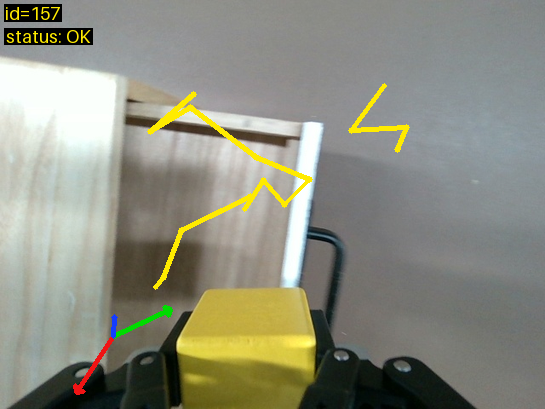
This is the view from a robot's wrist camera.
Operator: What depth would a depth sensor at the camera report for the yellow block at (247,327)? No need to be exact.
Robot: approx. 0.12m
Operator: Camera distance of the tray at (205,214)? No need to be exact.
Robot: approx. 0.27m
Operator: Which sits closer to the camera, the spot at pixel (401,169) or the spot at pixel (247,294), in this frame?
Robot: the spot at pixel (247,294)
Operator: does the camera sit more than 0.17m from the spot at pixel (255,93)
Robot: yes
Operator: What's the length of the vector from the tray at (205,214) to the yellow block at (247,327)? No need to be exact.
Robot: approx. 0.16m
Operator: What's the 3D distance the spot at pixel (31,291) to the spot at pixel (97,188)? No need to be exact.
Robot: approx. 0.08m
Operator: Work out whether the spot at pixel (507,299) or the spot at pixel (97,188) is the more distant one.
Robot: the spot at pixel (507,299)
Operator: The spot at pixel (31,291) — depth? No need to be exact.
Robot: approx. 0.21m
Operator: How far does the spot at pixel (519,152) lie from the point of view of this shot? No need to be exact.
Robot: approx. 0.36m
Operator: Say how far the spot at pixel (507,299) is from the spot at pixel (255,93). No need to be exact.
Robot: approx. 0.38m
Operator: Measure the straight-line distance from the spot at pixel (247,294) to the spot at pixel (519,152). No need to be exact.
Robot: approx. 0.37m
